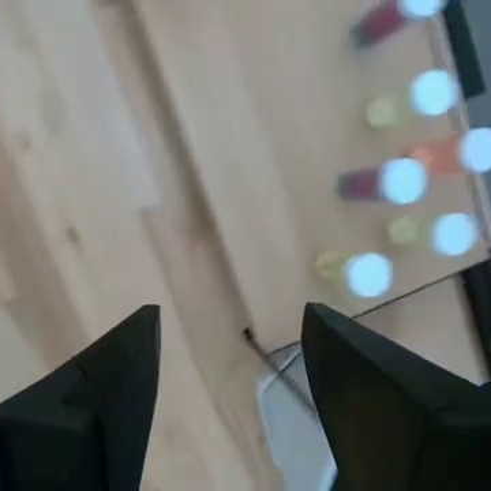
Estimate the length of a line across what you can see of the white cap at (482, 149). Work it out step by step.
True size: about 2.6 cm
Edge pixels: (482, 128), (482, 172)
Size in the image = 172 - 128 = 44 px
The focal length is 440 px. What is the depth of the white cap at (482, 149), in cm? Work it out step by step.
Depth = focal length * true size / size in the image = 440 * 2.6 / 44 = 26.0 cm
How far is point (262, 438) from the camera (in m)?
0.38
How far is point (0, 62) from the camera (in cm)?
31.8
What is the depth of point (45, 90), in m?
0.33
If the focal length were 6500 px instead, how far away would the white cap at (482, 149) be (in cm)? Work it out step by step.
Depth = focal length * true size / size in the image = 6500 * 2.6 / 44 = 384.1 cm
